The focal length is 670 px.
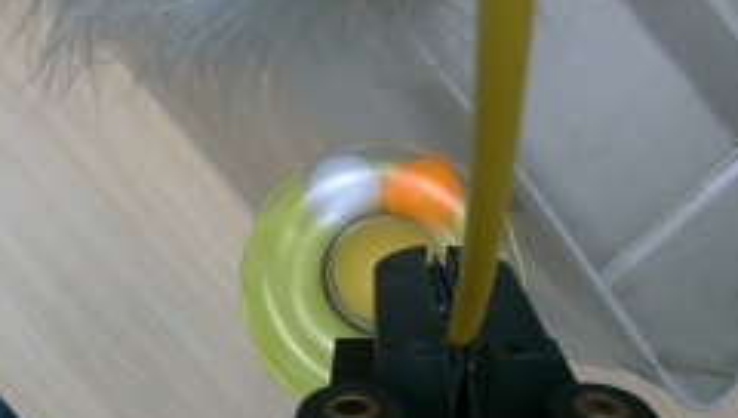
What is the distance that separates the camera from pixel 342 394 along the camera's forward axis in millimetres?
76

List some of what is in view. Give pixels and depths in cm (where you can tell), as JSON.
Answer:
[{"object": "disc", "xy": [296, 296], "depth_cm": 17.3}, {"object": "yellow wire", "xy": [505, 78]}]

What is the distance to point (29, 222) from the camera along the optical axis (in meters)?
0.428

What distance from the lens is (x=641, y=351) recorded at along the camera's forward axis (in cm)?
26.2

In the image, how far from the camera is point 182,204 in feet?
1.441

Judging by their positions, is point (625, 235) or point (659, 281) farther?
point (625, 235)

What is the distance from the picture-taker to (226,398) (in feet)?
1.405

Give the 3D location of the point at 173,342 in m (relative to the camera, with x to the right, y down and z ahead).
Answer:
(-0.126, 0.087, 0.429)

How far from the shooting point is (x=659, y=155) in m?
0.471

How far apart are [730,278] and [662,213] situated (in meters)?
0.129

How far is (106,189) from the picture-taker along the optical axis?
43.5 centimetres

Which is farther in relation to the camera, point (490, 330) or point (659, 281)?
point (659, 281)

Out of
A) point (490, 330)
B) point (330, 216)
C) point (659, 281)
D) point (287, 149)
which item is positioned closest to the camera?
point (490, 330)

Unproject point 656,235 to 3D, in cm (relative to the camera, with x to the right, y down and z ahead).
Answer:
(20.1, 1.9, 46.2)

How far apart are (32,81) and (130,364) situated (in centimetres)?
19.3

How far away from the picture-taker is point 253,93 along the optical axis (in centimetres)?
45.2

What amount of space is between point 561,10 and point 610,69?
0.175 ft

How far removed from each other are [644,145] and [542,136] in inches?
2.91
